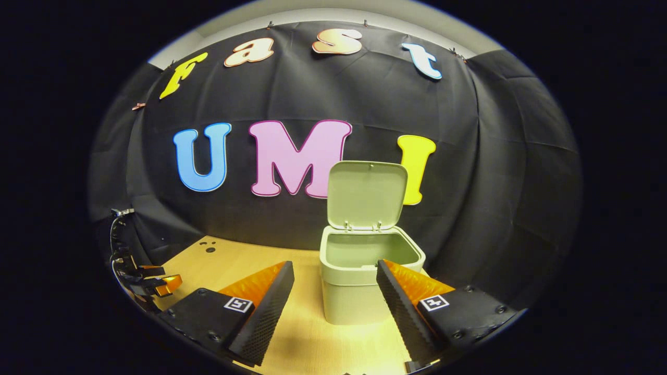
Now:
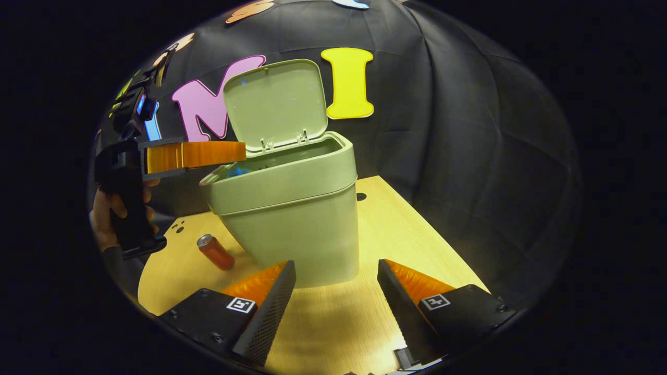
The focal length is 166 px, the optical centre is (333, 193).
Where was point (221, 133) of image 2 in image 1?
[293, 189]
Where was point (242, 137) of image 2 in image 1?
[332, 215]
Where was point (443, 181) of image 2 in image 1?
[457, 258]
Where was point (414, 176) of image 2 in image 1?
[435, 252]
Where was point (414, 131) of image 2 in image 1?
[445, 216]
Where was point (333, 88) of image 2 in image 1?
hidden
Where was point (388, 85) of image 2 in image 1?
[439, 177]
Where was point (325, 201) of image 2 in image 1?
hidden
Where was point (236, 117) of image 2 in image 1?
[333, 198]
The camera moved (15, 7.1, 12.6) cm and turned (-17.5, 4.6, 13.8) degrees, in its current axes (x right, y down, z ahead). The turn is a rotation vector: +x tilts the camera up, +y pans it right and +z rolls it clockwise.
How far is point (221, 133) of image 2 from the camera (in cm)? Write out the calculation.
In image 1: (293, 189)
Lens distortion: too large to triangulate
Estimated depth ≈ 41.4 cm
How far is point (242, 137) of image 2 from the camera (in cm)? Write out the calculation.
In image 1: (332, 215)
Lens distortion: too large to triangulate
Estimated depth ≈ 28.9 cm
